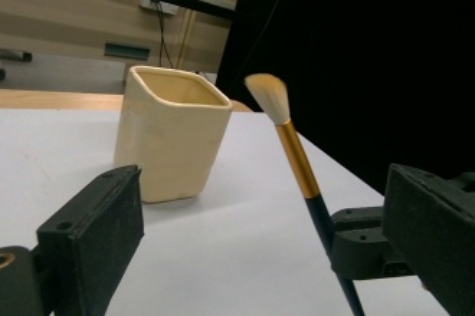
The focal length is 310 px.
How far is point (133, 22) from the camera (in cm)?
134.9
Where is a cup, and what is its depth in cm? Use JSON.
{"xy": [176, 111], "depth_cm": 24.3}
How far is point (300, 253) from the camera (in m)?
0.31
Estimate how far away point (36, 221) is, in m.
0.24
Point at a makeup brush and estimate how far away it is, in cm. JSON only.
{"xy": [265, 85], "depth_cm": 11.0}
